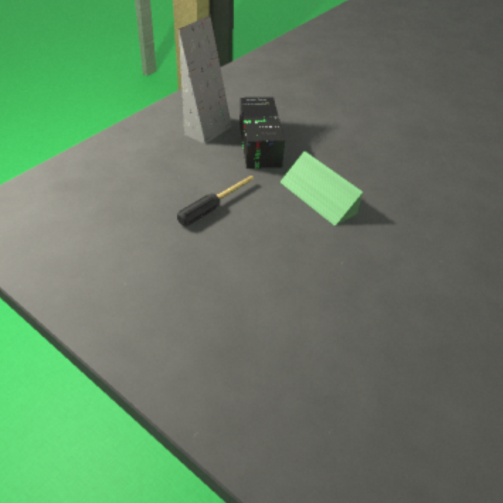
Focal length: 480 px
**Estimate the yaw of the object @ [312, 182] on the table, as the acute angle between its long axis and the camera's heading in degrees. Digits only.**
40

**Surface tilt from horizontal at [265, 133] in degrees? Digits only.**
1

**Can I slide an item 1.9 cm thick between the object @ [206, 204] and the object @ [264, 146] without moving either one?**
Yes.

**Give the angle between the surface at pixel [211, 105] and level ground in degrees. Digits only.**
75

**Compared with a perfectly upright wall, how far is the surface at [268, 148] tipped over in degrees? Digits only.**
2

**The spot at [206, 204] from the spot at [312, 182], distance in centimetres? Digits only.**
15.2

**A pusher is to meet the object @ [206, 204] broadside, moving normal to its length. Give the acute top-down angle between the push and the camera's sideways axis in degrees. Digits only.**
41

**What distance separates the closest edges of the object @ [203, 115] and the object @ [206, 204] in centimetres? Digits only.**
11.9

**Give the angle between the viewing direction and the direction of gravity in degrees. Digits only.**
44

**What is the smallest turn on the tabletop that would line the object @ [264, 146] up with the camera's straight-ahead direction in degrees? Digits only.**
8

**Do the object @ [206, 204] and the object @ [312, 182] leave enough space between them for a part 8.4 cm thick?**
No.

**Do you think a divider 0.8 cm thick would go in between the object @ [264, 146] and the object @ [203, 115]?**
Yes.

